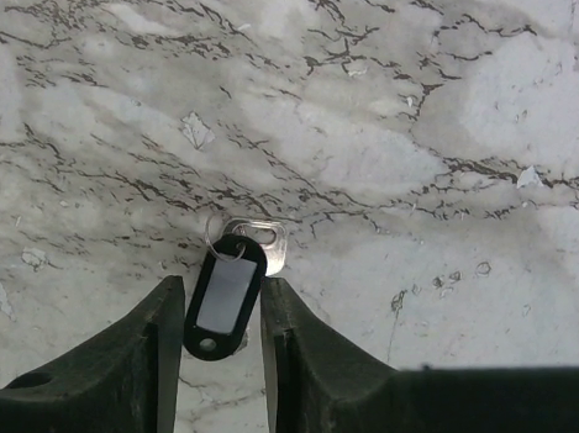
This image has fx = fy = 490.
Q: Robot, is the key near (230, 279) under 3.6 cm from your finger tips?
A: yep
